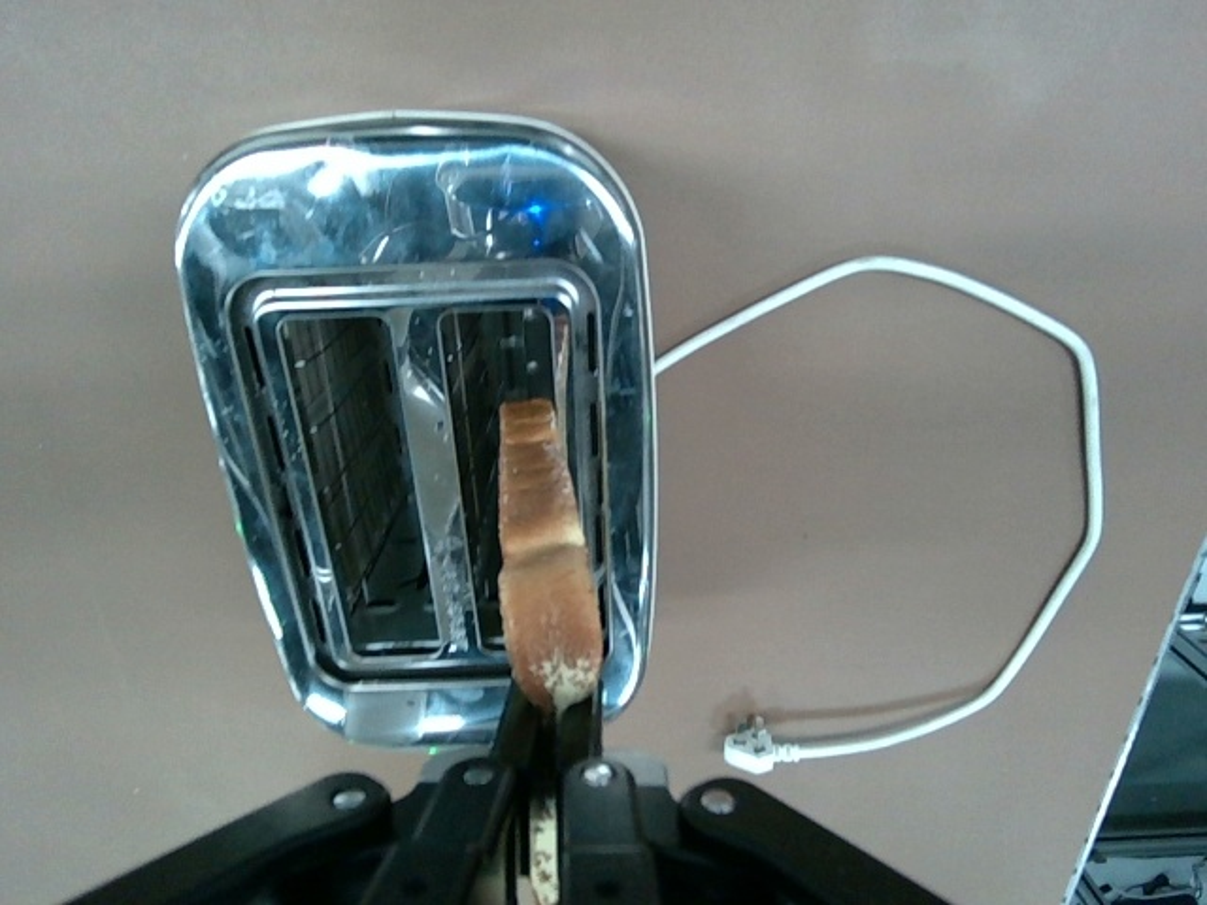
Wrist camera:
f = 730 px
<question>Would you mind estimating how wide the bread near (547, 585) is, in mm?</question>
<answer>17 millimetres</answer>
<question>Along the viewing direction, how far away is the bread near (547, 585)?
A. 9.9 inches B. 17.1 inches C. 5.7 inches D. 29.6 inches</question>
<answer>C</answer>
